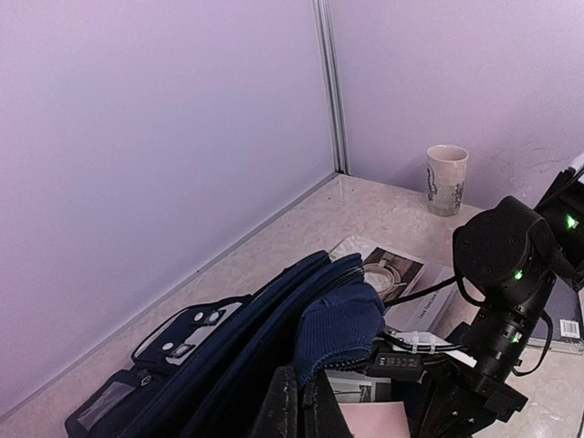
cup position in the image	x=446, y=179
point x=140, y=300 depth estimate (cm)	57
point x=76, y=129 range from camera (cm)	40
